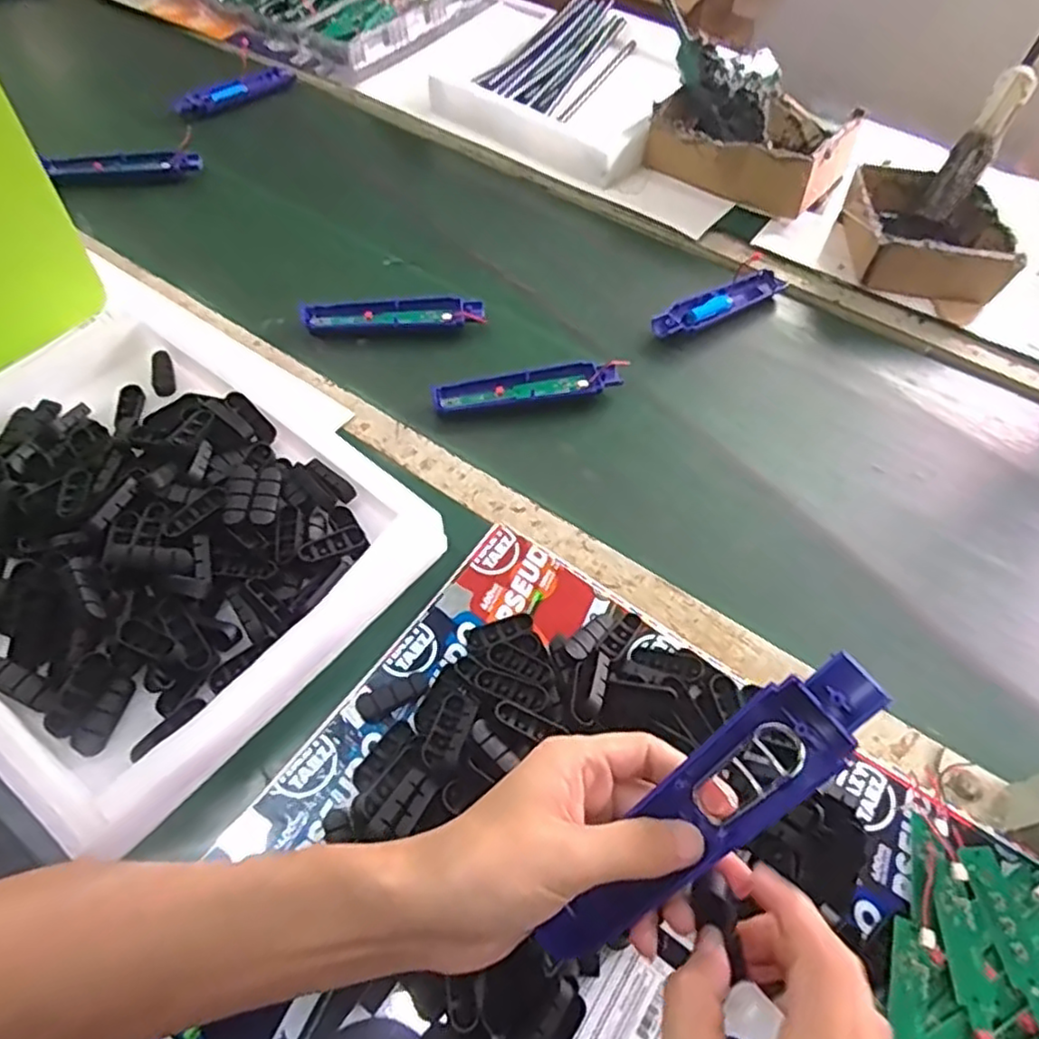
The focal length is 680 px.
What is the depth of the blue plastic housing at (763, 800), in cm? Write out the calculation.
Edge pixels: (551, 958), (863, 669)
Physical size ≈ 17.7 cm
Size in the image = sqrt((863 - 551)^2 + (958 - 669)^2) = 425 px
Depth = focal length * physical size / size in the image = 680 * 17.7 / 425 = 28.3 cm
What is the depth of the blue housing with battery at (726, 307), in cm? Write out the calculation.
Edge pixels: (652, 333), (781, 279)
Physical size ≈ 14.4 cm
Size in the image = sqrt((781 - 652)^2 + (333 - 279)^2) = 140 px
Depth = focal length * physical size / size in the image = 680 * 14.4 / 140 = 69.9 cm
